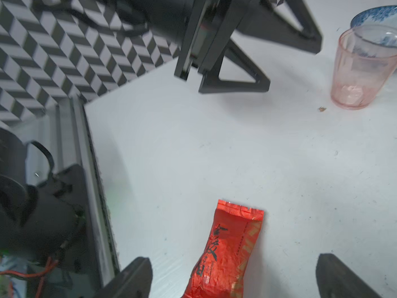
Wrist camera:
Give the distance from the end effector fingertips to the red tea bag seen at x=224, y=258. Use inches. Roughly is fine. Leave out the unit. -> 3
